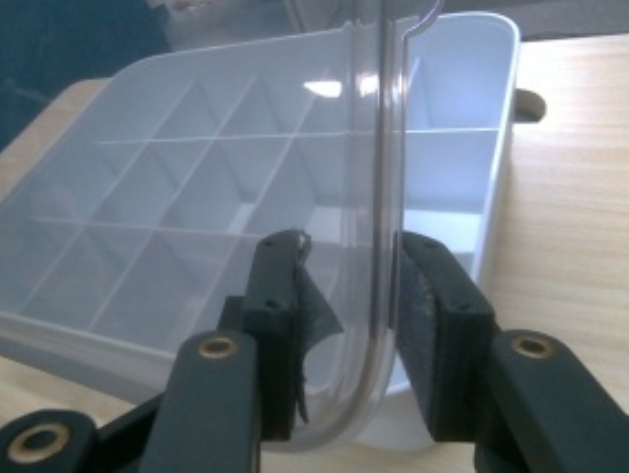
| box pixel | column 468, row 113 |
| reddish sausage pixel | no reddish sausage visible |
